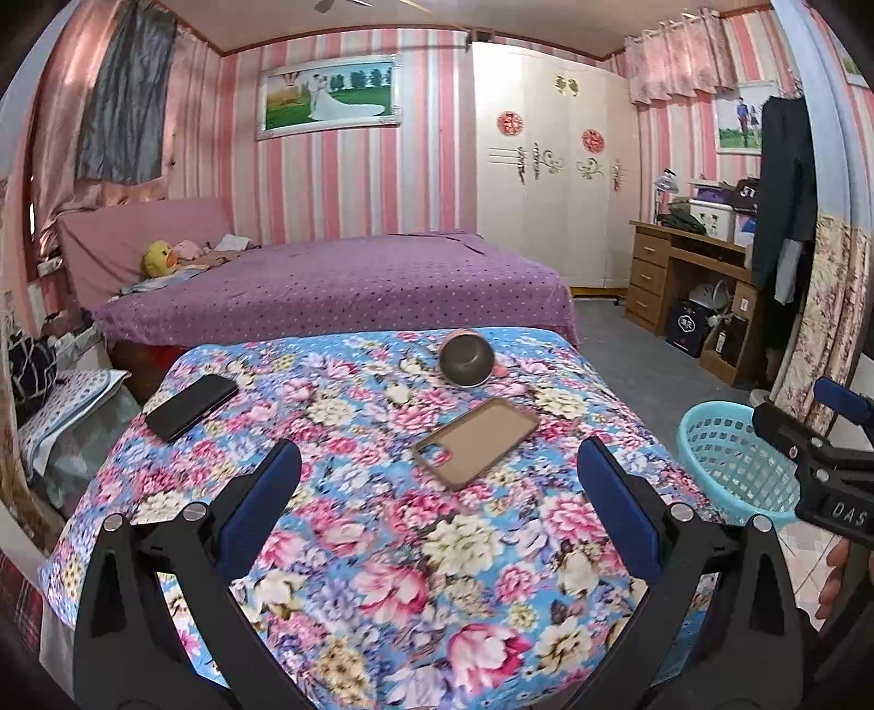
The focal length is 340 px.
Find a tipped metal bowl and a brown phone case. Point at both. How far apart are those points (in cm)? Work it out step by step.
Tipped metal bowl: at (467, 358), depth ≈ 49.6 cm
Brown phone case: at (475, 440), depth ≈ 36.3 cm
Offset across the image ≈ 8.7 cm
Depth offset = 49.6 - 36.3 = 13.3 cm
Distance = √(offset across the image² + depth offset²) = √(8.7² + 13.3²) = 15.9 cm
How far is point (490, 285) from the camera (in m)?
1.160
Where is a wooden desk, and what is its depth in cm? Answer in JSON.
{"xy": [689, 278], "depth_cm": 177.8}
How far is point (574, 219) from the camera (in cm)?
248.2
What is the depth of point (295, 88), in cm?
220.3
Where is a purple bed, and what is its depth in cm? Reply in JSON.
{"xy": [338, 284], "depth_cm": 113.3}
